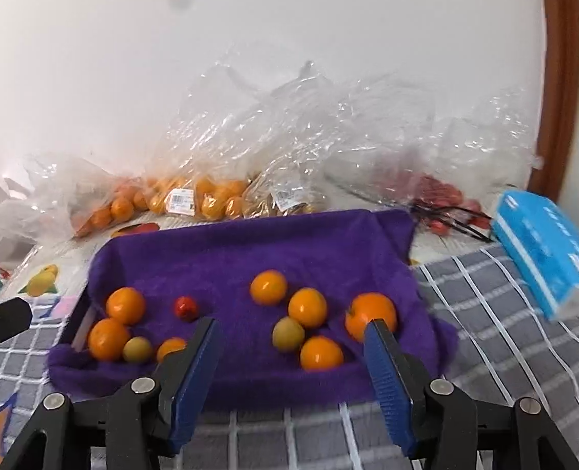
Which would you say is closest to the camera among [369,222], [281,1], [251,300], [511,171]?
[251,300]

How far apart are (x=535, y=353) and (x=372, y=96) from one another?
10.96 inches

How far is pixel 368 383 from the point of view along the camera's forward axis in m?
0.203

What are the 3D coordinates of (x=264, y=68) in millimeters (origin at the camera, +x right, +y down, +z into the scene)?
(-38, -253, 432)

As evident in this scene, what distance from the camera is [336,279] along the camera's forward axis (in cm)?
32.0

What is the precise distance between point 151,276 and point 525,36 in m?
0.698

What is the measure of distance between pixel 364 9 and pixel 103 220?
52.3 cm

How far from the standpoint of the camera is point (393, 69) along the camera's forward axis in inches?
16.66

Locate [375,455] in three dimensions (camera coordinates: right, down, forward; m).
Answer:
(0.059, 0.151, 0.173)

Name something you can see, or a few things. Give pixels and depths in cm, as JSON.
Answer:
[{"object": "small red fruit", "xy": [187, 307], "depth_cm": 28.1}, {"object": "purple towel", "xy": [245, 248], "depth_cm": 37.1}, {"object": "blue tissue pack", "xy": [553, 248], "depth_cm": 23.1}, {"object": "yellow-green fruit", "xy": [287, 332], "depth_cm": 24.8}]

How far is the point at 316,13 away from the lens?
382 millimetres

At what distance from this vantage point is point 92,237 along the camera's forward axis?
0.442 m

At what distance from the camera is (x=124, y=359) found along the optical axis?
0.802 ft

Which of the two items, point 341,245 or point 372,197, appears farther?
point 372,197

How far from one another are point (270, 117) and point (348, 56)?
0.156 metres

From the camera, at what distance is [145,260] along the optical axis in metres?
0.360

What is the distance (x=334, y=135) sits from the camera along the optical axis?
36.1cm

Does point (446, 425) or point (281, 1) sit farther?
point (281, 1)
